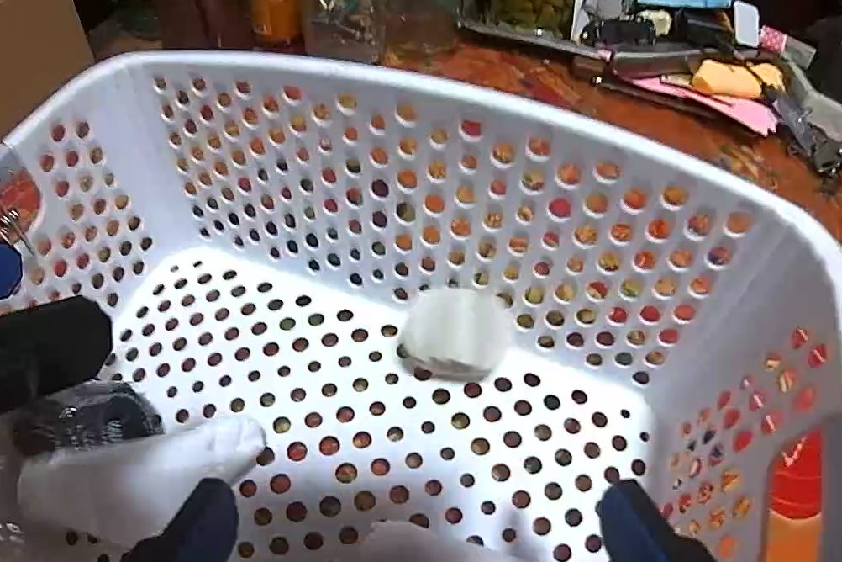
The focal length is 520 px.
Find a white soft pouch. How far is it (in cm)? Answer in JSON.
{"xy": [130, 479], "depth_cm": 16.5}
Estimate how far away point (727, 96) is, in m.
0.342
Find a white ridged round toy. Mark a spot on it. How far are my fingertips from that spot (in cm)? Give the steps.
Where the fingertips would meet: at (422, 485), depth ≈ 12.9 cm
White ridged round toy: at (457, 332), depth ≈ 23.0 cm
Forward = object depth - fingertip depth = 23.0 - 12.9 = 10.1 cm
Right of the fingertips ≈ 1.6 cm
Down from the fingertips ≈ -4.1 cm
Distance = √(forward² + right² + down²) = √(10.1² + 1.6² + (-4.1)²) = 11.0 cm
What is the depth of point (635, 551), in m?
0.090
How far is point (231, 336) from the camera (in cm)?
23.8
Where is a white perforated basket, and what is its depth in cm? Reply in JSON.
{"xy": [836, 303], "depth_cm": 10.9}
